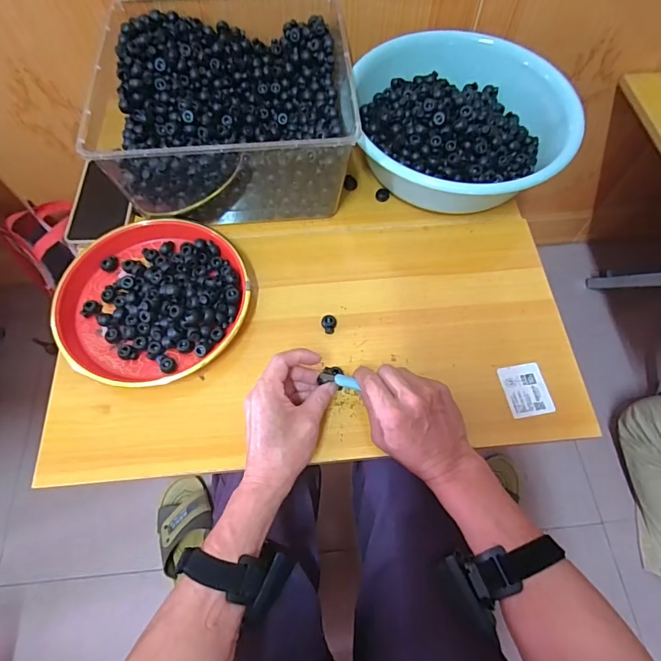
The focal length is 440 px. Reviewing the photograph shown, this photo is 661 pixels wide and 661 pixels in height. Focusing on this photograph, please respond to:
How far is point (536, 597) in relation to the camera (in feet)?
1.11

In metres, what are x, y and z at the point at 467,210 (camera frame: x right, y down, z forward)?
(0.177, -0.156, 0.567)

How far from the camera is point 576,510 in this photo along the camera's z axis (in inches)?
33.97

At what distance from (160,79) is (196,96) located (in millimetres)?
44

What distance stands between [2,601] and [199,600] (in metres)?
0.71

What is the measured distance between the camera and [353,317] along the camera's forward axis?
1.723 ft

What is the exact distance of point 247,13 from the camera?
1.859 feet

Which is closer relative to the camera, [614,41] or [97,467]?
[97,467]

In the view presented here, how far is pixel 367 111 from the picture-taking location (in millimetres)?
576

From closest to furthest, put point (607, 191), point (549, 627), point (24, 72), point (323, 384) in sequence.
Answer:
point (549, 627) < point (323, 384) < point (24, 72) < point (607, 191)

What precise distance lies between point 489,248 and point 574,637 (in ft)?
1.33

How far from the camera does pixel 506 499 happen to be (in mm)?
396

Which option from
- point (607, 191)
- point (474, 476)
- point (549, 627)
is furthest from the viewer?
point (607, 191)

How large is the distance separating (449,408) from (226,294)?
0.28 m

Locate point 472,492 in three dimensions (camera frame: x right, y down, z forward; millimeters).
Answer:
(129, 148, 400)

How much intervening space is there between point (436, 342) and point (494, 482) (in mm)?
170

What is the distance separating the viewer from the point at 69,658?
0.75 m

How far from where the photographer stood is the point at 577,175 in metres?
0.88

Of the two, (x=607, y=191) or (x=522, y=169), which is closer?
(x=522, y=169)

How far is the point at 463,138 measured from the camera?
1.760 feet

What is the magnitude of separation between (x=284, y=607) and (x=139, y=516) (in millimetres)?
516

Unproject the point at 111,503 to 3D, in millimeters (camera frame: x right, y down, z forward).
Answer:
(-426, 335, 852)

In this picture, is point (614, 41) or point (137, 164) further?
point (614, 41)
